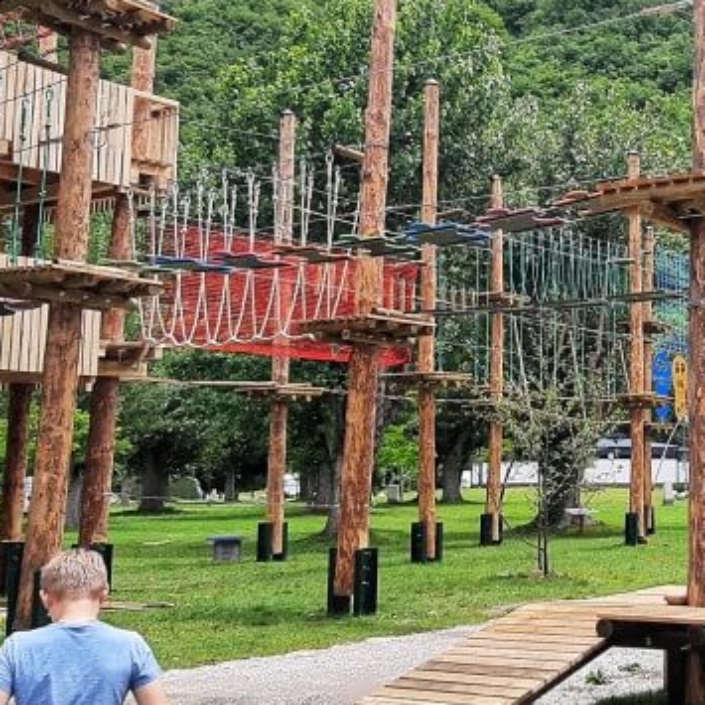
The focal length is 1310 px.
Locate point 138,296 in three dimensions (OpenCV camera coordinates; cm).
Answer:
(-187, -49, 1153)

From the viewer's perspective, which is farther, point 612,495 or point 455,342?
point 612,495

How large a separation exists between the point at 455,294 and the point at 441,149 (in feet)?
16.4

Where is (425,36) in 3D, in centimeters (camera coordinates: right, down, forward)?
(180, -774, 3173)

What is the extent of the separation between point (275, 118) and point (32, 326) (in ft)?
49.3

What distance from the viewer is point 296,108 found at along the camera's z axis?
3020 centimetres

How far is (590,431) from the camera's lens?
21545 millimetres

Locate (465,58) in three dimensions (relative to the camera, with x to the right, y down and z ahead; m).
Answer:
(2.64, -6.86, 30.20)

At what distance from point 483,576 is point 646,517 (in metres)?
9.19

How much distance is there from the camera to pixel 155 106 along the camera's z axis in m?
17.6

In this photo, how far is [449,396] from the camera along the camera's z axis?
31.7m

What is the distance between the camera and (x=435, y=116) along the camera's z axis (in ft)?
64.4

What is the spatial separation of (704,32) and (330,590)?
7714 millimetres

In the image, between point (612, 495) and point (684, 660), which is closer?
point (684, 660)

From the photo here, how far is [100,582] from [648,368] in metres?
24.3

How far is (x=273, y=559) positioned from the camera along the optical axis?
2222 centimetres

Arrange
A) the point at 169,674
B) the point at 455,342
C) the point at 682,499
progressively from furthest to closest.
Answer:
1. the point at 682,499
2. the point at 455,342
3. the point at 169,674

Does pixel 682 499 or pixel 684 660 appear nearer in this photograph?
pixel 684 660

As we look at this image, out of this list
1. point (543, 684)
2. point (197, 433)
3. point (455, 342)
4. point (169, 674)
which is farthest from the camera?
point (197, 433)

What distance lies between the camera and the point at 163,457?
4801 centimetres

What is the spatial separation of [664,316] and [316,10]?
16440 millimetres

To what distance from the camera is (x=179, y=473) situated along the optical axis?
186 ft

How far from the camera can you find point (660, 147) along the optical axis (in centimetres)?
3353
